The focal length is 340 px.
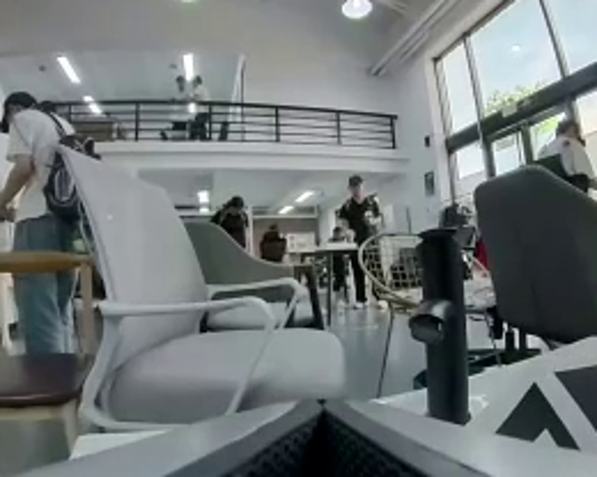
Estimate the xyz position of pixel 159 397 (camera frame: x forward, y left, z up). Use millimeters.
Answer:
(560, 245, -281)

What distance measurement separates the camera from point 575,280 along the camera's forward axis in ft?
2.036

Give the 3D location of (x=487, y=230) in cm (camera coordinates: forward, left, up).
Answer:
(86.0, -51.3, 2.0)

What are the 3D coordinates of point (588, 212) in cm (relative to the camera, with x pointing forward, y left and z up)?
(56.9, -58.7, 5.1)

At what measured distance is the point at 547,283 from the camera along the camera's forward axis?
2.292ft

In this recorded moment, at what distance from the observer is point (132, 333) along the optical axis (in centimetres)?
60.9

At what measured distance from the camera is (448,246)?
0.278 meters

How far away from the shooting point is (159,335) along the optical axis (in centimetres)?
71.5

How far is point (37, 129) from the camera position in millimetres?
1399

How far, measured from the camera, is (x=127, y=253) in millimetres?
652

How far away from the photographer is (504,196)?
0.765 m

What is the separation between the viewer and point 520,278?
2.600 ft
